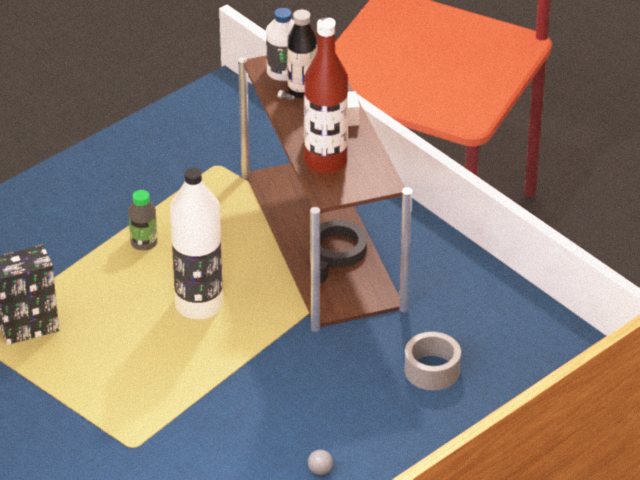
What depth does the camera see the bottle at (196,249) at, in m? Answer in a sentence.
From the lens, the bottle at (196,249) is about 4.32 metres away.
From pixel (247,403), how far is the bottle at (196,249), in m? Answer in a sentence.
Pixel (247,403) and the bottle at (196,249) are 0.29 metres apart.
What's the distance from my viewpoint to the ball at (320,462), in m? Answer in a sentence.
Relative to the camera, the ball at (320,462) sits at a depth of 4.12 metres.
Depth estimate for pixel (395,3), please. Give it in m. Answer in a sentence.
Pixel (395,3) has a depth from the camera of 5.56 metres.
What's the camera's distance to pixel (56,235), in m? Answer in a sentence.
The depth of pixel (56,235) is 4.61 metres.
